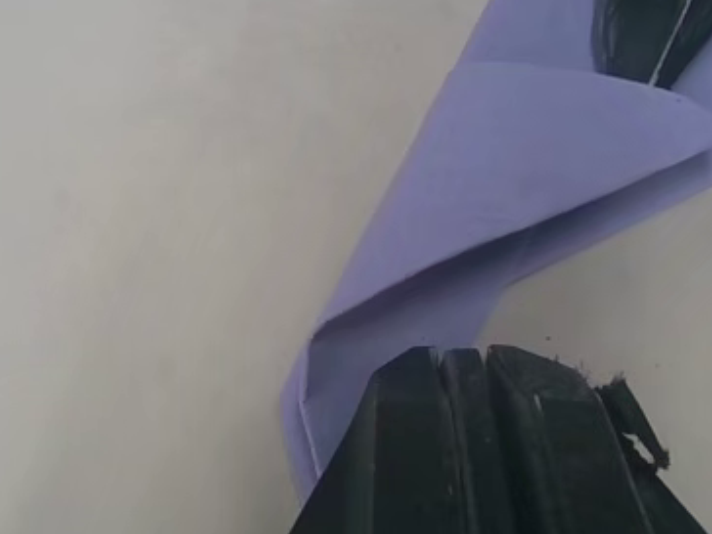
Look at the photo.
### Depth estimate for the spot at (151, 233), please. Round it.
About 5 in

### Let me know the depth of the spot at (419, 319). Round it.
About 4 in

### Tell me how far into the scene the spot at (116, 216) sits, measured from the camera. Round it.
About 5 in

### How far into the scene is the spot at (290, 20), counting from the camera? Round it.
About 6 in

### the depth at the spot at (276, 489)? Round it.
About 4 in

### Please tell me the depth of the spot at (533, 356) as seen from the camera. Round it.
About 3 in

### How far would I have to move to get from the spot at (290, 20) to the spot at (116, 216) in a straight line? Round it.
About 2 in

